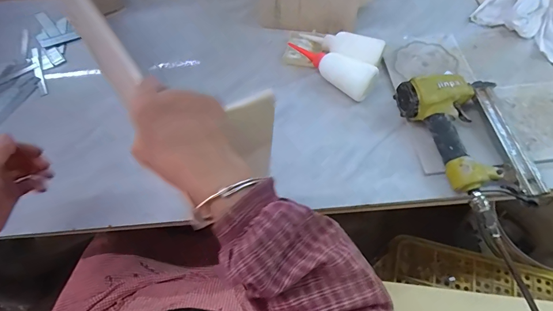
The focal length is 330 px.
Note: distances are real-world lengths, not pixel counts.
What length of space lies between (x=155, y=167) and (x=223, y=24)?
57.7cm

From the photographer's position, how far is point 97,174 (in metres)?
0.57

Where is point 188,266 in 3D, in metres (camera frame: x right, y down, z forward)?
(-0.173, 0.218, 0.655)

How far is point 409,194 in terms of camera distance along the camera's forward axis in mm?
518

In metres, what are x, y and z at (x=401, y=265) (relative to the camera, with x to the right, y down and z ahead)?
(0.320, 0.280, 0.851)

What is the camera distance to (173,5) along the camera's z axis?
0.71 m

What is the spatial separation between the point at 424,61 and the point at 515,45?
0.604 ft

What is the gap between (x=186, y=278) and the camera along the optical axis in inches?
23.15

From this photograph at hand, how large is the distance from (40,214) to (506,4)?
0.96 m

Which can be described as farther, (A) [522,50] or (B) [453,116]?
(A) [522,50]

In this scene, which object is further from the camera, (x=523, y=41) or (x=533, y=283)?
(x=533, y=283)

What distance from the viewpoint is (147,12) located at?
709 mm

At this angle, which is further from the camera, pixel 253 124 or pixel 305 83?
pixel 305 83

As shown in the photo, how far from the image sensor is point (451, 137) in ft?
1.68

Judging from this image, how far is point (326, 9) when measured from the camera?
0.65 meters

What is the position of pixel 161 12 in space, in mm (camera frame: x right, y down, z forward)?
(-248, -308, 720)

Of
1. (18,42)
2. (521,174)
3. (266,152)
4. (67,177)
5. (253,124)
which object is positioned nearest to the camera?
(253,124)

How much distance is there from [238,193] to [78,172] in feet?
1.46

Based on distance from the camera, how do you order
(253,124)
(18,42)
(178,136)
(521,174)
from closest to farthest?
(178,136), (253,124), (521,174), (18,42)

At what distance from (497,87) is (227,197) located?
579 mm

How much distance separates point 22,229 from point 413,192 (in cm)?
61.0

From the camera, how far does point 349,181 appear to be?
536 mm

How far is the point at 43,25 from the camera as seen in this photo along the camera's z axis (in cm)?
78.8
